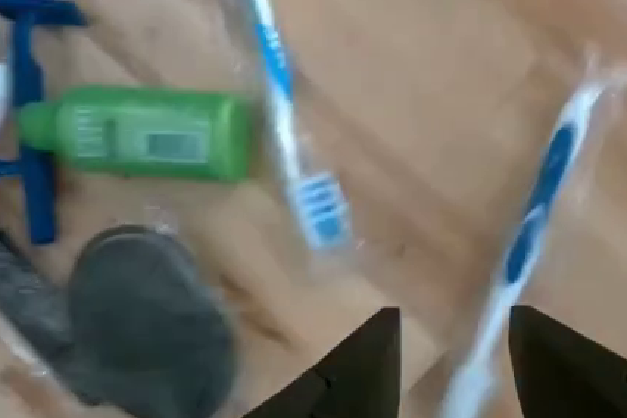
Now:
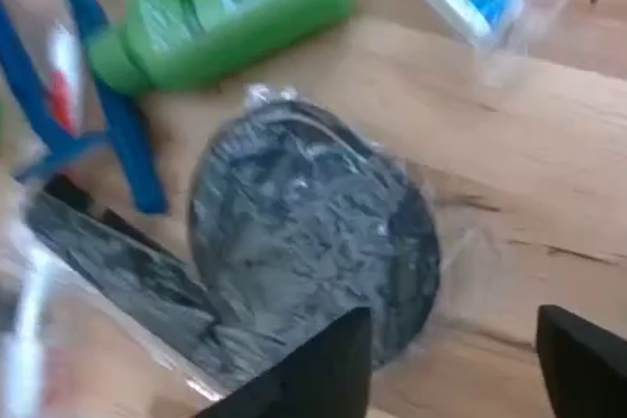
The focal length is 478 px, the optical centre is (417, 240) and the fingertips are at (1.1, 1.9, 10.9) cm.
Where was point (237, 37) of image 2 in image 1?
[145, 167]
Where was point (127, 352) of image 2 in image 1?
out of view
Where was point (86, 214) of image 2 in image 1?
out of view
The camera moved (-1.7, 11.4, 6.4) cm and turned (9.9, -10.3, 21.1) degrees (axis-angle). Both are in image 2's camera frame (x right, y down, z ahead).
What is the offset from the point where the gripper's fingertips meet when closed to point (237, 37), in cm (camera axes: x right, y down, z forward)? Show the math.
Match in image 1: (145, 167)
Lens distortion: small
Without the rotation = (145, 167) rotated by (-9.9, 10.3, -21.1) degrees = (254, 331)
Disparity in y = 331 - 37 = 294 px
Pixels from centre = 331 - 240 = 91 px
Depth = (focal length * move down - pixels from centre * move ahead) / disparity = (478 * 11.4 - 91 * 6.4) / 294 = (5449.2 - 582.4) / 294 = 4866.8 / 294 = 16.6 cm
Right of the camera = (x - centre x) * depth / focal length = (237 - 417) * 16.6 / 478 = -6.3 cm
Down from the camera = (y - centre y) * depth / focal length = (37 - 240) * 16.6 / 478 = -7.0 cm
Offset = (right, down, depth) - fingertips = (-6.3, -7.0, 16.6) - (1.1, 1.9, 10.9) = (-7.4, -8.9, 5.7) cm
If I closed now, would that point be between the fingertips? no
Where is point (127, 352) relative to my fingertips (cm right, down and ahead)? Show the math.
Match in image 1: out of view, so can't triangulate
Estimated depth ~ 20.1 cm
Right of the camera ~ -12.4 cm
Down from the camera ~ 4.8 cm
Offset = (right, down, depth) - fingertips = (-12.4, 4.8, 20.1) - (1.1, 1.9, 10.9) = (-13.5, 2.9, 9.2) cm
If I closed now, would that point be between the fingertips? no
